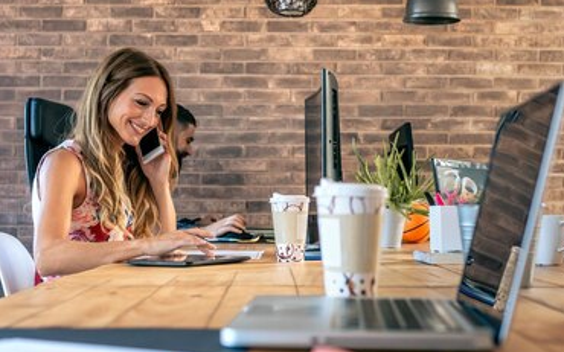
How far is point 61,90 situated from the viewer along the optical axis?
16.3ft

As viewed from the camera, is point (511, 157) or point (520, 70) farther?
point (520, 70)

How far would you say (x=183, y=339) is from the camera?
2.69ft

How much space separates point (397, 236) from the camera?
8.13ft

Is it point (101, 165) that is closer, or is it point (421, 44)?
point (101, 165)

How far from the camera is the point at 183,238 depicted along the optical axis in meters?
2.13

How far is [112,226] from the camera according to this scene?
271 cm

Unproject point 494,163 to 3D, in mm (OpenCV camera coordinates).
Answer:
(252, -14, 1050)

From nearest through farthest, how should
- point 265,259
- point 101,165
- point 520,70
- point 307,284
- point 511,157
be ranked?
point 511,157, point 307,284, point 265,259, point 101,165, point 520,70

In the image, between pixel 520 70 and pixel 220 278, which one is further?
pixel 520 70

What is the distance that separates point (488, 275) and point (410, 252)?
52.5 inches

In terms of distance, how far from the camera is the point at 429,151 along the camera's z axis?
4881 mm

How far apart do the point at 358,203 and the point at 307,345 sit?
0.29 metres

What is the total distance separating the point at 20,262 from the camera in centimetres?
253

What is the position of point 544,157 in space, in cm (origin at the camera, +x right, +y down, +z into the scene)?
(23, -2, 78)

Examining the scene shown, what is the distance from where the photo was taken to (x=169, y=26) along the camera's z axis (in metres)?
4.95

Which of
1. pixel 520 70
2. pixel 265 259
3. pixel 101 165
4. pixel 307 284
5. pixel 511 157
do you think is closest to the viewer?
pixel 511 157

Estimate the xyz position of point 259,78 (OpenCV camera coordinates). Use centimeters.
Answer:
(-12, -54, 493)

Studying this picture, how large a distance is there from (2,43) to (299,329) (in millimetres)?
4591

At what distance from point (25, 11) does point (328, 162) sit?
3.59m

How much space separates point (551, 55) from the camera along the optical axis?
4.85 meters

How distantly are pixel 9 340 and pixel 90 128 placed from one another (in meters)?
1.98

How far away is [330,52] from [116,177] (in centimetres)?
238
